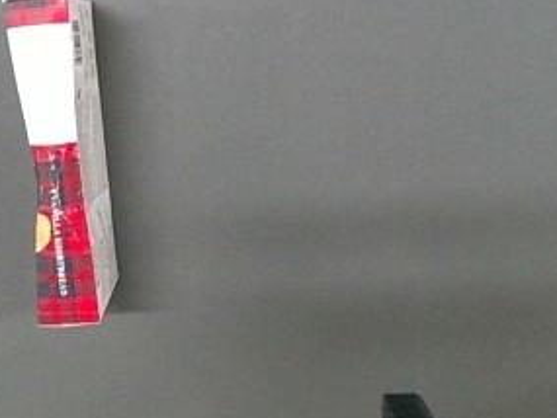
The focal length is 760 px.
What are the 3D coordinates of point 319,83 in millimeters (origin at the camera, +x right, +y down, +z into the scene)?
(27, -88, 525)

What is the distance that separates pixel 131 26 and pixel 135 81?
37 mm

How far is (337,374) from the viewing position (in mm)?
583

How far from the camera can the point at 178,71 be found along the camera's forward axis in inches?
20.22

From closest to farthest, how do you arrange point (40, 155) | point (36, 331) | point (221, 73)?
1. point (40, 155)
2. point (221, 73)
3. point (36, 331)

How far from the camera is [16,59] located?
431mm

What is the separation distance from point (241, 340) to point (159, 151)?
0.154 metres

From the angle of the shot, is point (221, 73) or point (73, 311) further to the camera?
point (221, 73)

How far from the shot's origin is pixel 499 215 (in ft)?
1.836

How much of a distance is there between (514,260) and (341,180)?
14.2 cm

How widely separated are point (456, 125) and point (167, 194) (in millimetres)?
209

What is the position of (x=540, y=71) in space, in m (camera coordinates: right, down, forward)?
(0.180, -0.096, 0.536)

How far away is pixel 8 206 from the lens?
527mm

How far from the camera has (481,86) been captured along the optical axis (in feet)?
1.756

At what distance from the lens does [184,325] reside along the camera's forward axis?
560 mm

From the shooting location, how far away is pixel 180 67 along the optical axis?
513 millimetres

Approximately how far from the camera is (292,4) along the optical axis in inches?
20.09

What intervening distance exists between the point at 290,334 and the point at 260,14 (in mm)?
234

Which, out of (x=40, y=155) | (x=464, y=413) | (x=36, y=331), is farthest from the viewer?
(x=464, y=413)

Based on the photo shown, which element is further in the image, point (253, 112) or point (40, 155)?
point (253, 112)

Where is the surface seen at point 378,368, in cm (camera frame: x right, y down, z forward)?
(7.3, 11.8, 58.6)

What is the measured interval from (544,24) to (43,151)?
0.346 m

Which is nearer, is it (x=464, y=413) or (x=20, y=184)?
(x=20, y=184)
